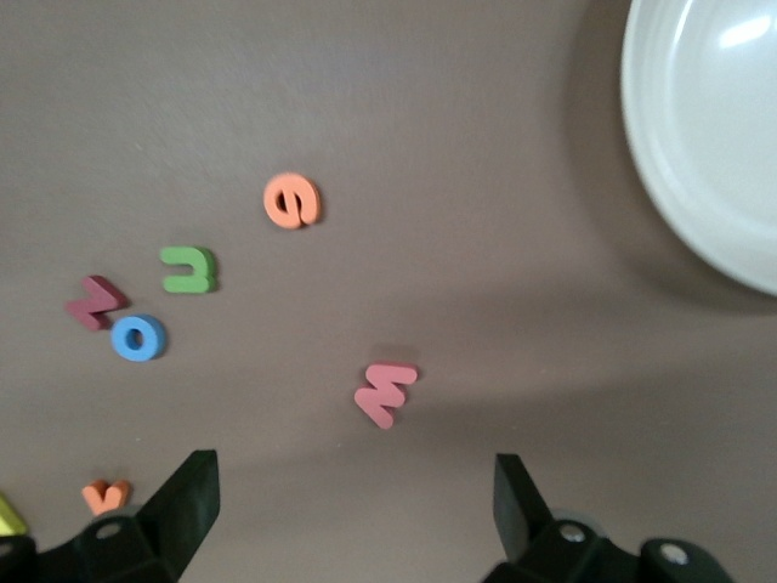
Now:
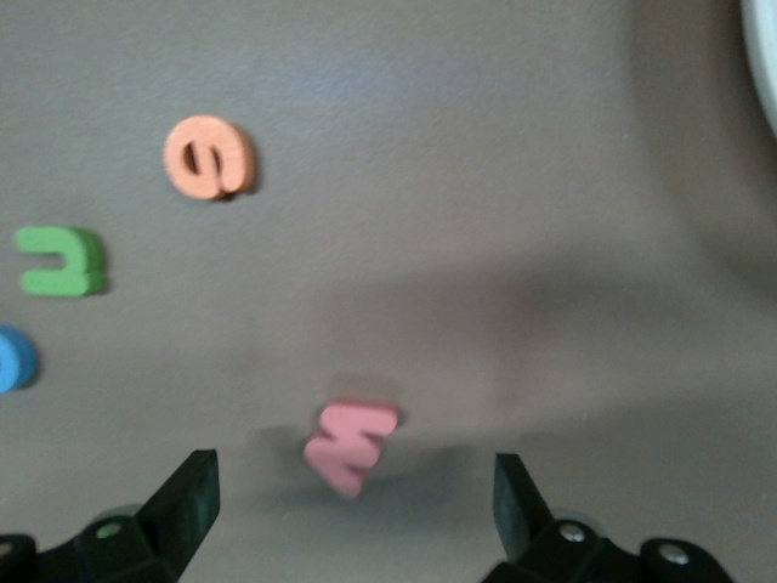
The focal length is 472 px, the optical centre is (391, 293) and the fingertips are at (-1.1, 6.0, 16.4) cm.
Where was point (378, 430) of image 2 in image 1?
[404, 381]
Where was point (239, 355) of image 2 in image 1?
[309, 332]
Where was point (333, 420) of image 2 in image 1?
[373, 375]
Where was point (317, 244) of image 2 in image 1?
[363, 258]
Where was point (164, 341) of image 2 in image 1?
[257, 324]
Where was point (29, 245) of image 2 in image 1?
[169, 259]
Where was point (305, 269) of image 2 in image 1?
[355, 274]
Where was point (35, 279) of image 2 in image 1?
[172, 282]
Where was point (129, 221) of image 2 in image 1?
[235, 242]
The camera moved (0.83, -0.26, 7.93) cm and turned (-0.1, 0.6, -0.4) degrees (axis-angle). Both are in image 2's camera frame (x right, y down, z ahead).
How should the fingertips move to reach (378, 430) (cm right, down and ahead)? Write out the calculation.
In image 1: (404, 381)
Lens distortion: small
Corrected for the turn = (404, 381) rotated by (0.1, -0.6, 0.4) degrees = (398, 380)
Disparity in y = 380 - 430 = -50 px
Pixels from centre = 380 - 293 = 87 px
Depth = (focal length * move down - pixels from centre * move ahead) / disparity = (472 * (-0.26) - 87 * 7.93) / (-50) = (-122.72 - 689.91) / (-50) = -812.63 / (-50) = 16.3 cm
Right of the camera = (x - centre x) * depth / focal length = (378 - 391) * 16.3 / 472 = -0.4 cm
Down from the camera = (y - centre y) * depth / focal length = (430 - 293) * 16.3 / 472 = 4.7 cm
Offset = (right, down, depth) - fingertips = (-0.4, 4.7, 16.3) - (-1.1, 6.0, 16.4) = (0.7, -1.3, -0.1) cm
Between the fingers? maybe
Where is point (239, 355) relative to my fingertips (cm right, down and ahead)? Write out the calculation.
In image 1: (309, 332)
Lens distortion: small
Corrected for the turn = (309, 332) rotated by (0.1, -0.6, 0.4) degrees = (304, 331)
Disparity in x = 304 - 239 = 65 px
Pixels from centre = 304 - 391 = -87 px
Depth = (focal length * move right - pixels from centre * move ahead) / disparity = (472 * 0.83 - (-87) * 7.93) / 65 = (391.76 - (-689.91)) / 65 = 1081.67 / 65 = 16.6 cm
Right of the camera = (x - centre x) * depth / focal length = (239 - 391) * 16.6 / 472 = -5.3 cm
Down from the camera = (y - centre y) * depth / focal length = (355 - 293) * 16.6 / 472 = 2.2 cm
Offset = (right, down, depth) - fingertips = (-5.3, 2.2, 16.6) - (-1.1, 6.0, 16.4) = (-4.2, -3.8, 0.2) cm
Between the fingers? no
